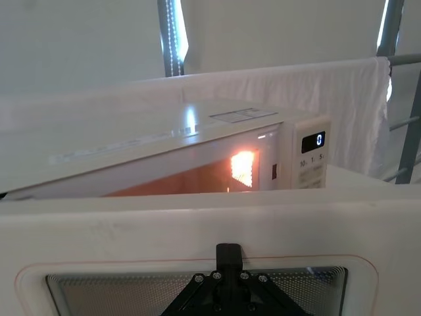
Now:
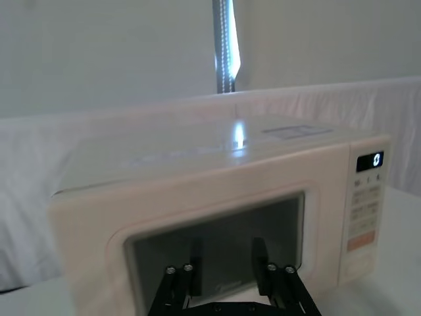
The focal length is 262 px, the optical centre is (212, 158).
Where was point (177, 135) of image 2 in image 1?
[119, 123]
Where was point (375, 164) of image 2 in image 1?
[318, 144]
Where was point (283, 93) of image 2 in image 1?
[232, 76]
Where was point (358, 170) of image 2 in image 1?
[303, 151]
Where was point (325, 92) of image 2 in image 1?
[273, 75]
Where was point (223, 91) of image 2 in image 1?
[171, 73]
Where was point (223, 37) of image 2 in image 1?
[169, 17]
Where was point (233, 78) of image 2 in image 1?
[182, 60]
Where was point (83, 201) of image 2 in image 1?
out of view
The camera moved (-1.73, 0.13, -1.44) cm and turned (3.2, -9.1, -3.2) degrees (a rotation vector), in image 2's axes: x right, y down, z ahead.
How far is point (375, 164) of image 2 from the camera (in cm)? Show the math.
Same point in image 1: (318, 144)
Lens distortion: small
With the camera's turn undone = (318, 144) rotated by (-3.2, 9.1, 3.2) degrees = (370, 166)
Parallax in x = 370 - 375 = -5 px, too small to triangulate
Depth ≈ 36.8 cm
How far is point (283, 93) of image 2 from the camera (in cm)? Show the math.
Same point in image 1: (232, 76)
Lens distortion: small
With the camera's turn undone = (232, 76) rotated by (-3.2, 9.1, 3.2) degrees = (278, 92)
Parallax in x = 278 - 283 = -5 px, too small to triangulate
Depth ≈ 70.3 cm
